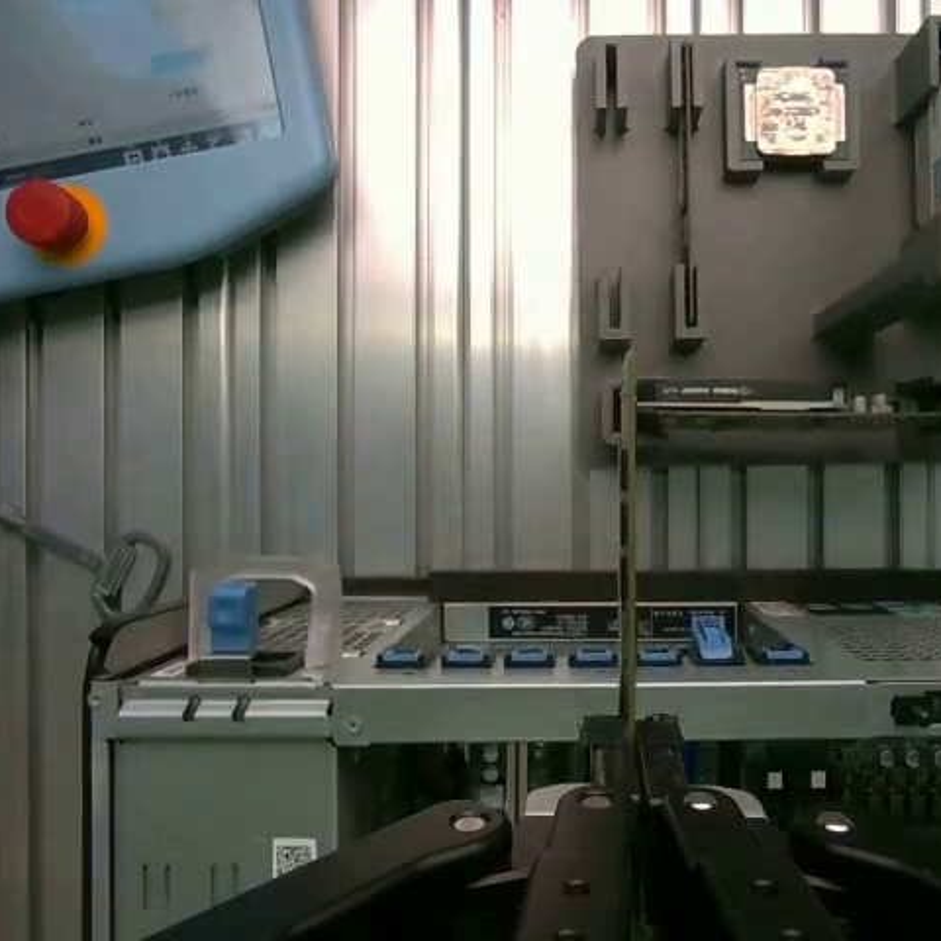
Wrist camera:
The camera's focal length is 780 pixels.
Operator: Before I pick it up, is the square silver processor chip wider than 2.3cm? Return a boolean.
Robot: True
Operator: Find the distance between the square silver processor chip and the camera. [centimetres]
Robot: 37.3cm.
